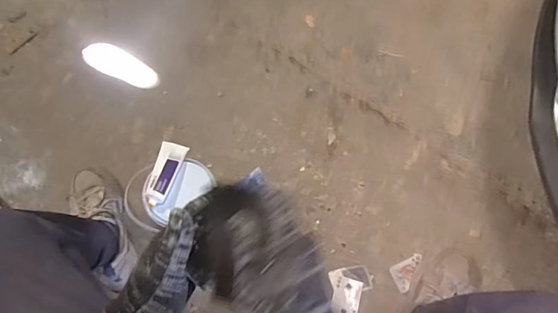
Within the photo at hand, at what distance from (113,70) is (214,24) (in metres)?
0.303

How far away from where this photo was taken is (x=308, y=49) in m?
1.152

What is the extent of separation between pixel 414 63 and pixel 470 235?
0.459 meters

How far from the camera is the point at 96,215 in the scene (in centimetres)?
77.1

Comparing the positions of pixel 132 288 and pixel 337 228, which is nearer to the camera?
pixel 132 288

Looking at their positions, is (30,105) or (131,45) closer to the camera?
(30,105)

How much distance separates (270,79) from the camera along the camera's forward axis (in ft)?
3.591

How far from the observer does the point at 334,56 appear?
1.156 metres

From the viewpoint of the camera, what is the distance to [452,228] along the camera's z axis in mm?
984

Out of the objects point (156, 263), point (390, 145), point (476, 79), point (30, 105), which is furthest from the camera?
point (476, 79)

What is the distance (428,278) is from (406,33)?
0.659 metres

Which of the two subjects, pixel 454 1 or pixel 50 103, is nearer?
pixel 50 103

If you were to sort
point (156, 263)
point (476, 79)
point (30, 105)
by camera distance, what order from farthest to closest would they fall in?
point (476, 79) → point (30, 105) → point (156, 263)

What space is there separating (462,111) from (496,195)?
22.3cm

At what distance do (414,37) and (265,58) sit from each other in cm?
41.3

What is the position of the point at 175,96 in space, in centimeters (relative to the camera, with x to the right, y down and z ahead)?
(-25.1, -14.7, 103.0)

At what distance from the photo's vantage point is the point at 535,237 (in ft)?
3.306

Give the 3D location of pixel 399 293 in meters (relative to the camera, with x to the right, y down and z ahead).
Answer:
(0.235, 0.270, 0.901)

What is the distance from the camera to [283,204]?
0.372 metres

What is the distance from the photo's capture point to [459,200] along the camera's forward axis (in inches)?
40.18

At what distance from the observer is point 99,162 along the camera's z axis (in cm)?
91.3

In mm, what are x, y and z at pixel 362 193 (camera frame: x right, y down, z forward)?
(183, 82, 995)

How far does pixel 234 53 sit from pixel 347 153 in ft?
1.268
